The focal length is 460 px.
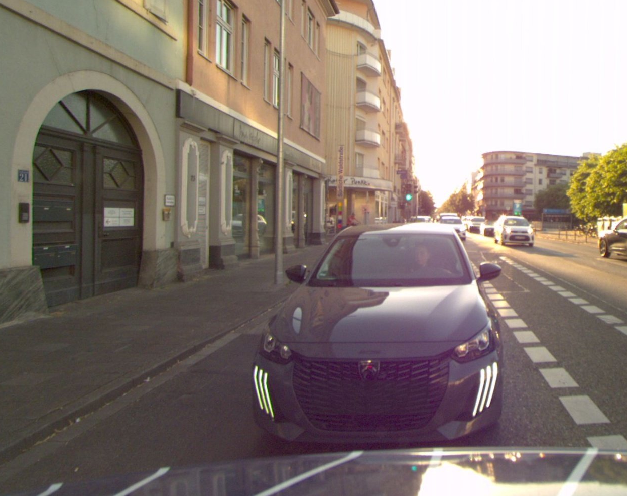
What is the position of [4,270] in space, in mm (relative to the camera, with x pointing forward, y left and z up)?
(6812, 3535, -238)

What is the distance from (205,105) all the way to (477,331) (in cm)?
939

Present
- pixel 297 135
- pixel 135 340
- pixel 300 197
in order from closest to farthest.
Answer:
pixel 135 340, pixel 297 135, pixel 300 197

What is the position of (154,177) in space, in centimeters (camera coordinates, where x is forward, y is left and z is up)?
(953, 273, 134)

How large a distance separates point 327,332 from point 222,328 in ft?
13.0

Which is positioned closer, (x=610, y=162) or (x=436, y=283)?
(x=436, y=283)

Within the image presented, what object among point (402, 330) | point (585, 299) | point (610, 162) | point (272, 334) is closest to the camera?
point (402, 330)

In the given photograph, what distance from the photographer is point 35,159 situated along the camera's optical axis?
7.45 meters

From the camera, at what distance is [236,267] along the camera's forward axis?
40.7 ft

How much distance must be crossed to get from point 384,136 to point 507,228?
27185 mm

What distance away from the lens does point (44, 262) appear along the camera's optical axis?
24.9ft

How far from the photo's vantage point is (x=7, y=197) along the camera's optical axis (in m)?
6.78

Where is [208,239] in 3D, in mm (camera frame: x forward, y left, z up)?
(11867, 2256, 234)

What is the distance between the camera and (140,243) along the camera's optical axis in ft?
31.6

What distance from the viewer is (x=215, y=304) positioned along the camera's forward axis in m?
8.79

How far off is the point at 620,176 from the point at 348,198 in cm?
2184

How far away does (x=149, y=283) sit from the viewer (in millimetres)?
9474

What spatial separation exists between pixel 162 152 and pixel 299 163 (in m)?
8.48

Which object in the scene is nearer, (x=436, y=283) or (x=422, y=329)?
(x=422, y=329)

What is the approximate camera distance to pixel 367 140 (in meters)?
39.9

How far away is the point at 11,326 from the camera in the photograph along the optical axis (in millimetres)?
6847

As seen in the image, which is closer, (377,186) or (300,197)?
(300,197)

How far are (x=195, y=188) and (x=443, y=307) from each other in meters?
8.02
